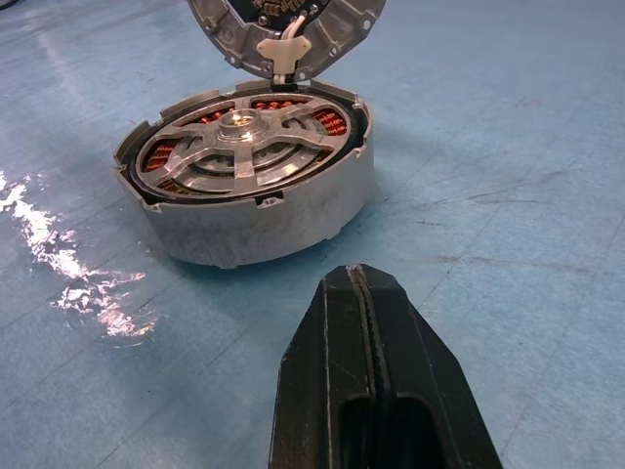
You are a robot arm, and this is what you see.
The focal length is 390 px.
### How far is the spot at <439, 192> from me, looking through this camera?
Approx. 15.7 cm.

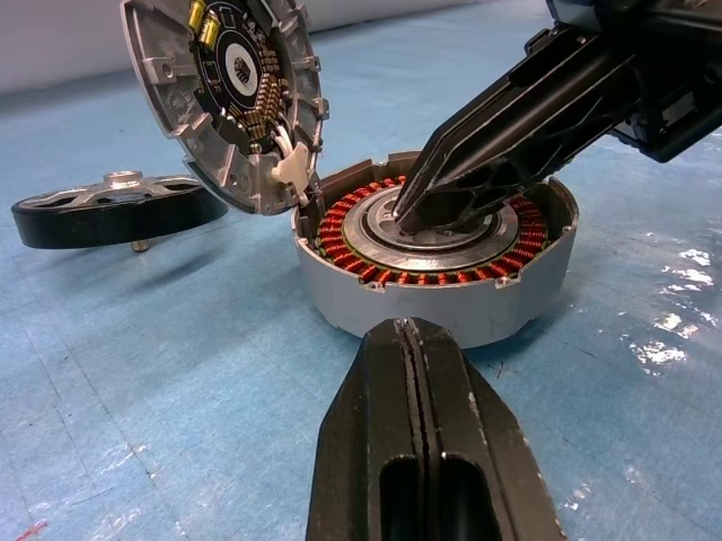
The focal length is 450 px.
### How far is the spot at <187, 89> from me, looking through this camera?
Approx. 11.4 cm.

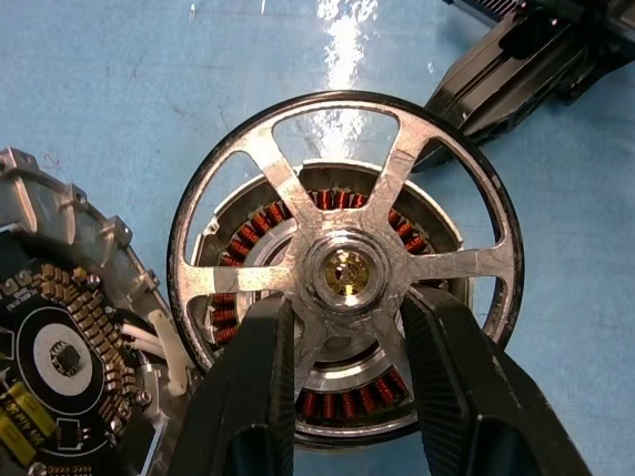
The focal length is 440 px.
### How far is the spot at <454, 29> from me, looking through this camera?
Approx. 21.3 cm.

